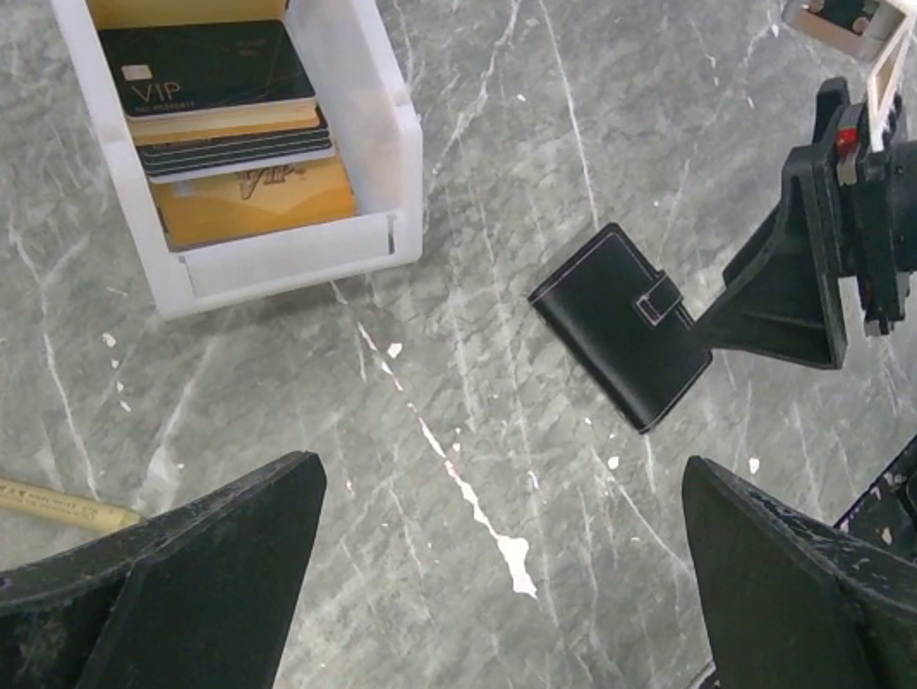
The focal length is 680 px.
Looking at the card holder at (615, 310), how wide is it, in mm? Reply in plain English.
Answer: The card holder at (615, 310) is roughly 105 mm across.
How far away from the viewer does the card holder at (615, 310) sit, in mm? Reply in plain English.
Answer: The card holder at (615, 310) has a depth from the camera of 395 mm.
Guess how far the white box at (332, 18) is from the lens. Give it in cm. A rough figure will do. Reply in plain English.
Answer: The white box at (332, 18) appears at a camera distance of 31 cm.
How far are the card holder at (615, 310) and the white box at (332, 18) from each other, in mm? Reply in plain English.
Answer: A straight line from the card holder at (615, 310) to the white box at (332, 18) would be 208 mm long.
